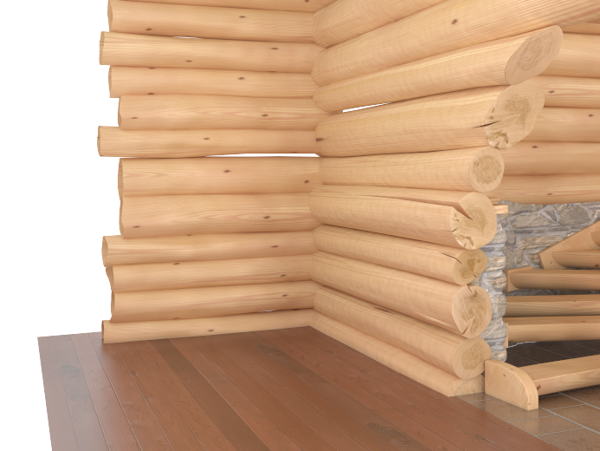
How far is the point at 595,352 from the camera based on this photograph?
7.51m

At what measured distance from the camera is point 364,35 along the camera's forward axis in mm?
7536

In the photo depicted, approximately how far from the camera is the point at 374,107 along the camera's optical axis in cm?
767

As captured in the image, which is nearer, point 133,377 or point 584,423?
point 584,423

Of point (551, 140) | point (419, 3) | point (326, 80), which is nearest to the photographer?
point (419, 3)

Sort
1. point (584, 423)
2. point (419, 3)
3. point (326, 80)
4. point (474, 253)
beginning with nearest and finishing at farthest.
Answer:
1. point (584, 423)
2. point (474, 253)
3. point (419, 3)
4. point (326, 80)

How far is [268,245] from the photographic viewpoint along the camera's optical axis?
28.8ft

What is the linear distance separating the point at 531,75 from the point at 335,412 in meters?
2.87

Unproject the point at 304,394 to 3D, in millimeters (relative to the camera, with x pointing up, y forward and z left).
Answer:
(-1363, 6307, -36)

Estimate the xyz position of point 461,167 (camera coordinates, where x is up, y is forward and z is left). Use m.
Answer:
(0.45, 6.02, -1.27)

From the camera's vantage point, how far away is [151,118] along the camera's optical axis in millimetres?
8182

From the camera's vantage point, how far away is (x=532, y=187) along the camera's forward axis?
777 centimetres

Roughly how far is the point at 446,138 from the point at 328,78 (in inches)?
97.7

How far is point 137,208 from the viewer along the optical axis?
27.0ft

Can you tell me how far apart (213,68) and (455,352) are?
4.20 metres

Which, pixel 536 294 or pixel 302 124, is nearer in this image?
pixel 536 294

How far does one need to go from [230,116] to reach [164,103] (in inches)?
28.8

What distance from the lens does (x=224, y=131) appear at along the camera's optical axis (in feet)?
28.1

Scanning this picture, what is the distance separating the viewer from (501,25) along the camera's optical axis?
539 centimetres

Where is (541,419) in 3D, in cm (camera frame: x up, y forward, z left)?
(-139, 558, -174)

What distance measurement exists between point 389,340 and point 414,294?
80cm

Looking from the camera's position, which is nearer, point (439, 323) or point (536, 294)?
point (439, 323)

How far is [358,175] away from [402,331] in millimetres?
1785
